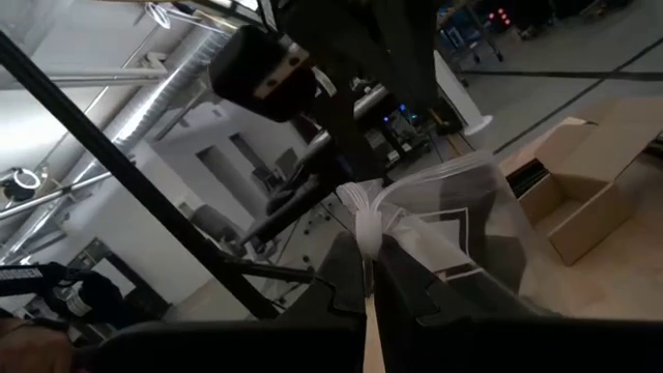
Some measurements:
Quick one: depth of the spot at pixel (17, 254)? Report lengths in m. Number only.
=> 4.29
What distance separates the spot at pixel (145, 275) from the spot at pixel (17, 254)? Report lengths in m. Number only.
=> 1.52
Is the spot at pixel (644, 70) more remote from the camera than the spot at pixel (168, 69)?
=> no
